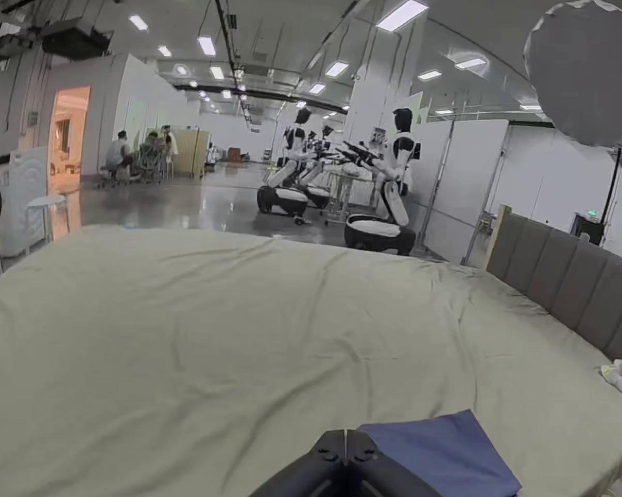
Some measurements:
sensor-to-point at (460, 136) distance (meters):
3.223
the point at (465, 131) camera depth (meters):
3.132
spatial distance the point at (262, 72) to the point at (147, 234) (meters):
8.729
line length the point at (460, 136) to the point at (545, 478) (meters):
3.791
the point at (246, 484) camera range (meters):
0.226
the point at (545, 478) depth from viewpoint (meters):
0.226
